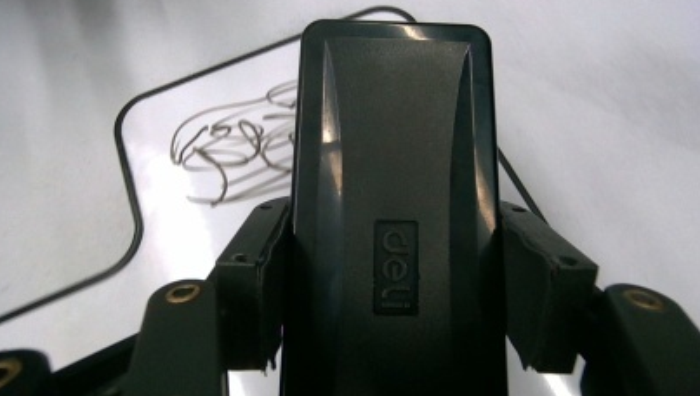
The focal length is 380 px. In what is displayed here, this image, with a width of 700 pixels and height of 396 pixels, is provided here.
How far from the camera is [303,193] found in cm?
7.8

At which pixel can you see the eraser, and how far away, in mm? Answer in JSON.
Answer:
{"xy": [395, 162], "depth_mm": 78}

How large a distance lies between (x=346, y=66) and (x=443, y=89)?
0.071 ft

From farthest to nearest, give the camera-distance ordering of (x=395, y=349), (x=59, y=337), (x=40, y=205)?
(x=40, y=205), (x=59, y=337), (x=395, y=349)

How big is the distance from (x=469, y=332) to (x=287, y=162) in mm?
122

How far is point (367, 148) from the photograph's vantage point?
0.258 feet

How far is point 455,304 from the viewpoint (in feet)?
0.238

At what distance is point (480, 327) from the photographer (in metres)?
0.072

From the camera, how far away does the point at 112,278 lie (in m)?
0.159

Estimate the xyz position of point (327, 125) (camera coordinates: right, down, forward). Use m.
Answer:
(-0.005, -0.015, 0.080)

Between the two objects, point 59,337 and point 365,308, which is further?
point 59,337

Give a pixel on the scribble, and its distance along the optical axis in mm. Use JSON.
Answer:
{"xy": [233, 148], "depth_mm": 178}

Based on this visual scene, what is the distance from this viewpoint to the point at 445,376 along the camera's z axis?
0.232 ft

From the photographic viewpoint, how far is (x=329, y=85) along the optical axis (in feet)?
0.268

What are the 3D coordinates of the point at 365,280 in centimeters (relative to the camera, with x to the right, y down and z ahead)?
(0.3, 1.6, 7.3)

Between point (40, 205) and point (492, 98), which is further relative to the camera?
point (40, 205)

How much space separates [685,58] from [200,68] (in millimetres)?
247

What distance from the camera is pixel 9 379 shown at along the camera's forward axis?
0.047 meters

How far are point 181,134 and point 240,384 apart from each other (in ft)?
0.382
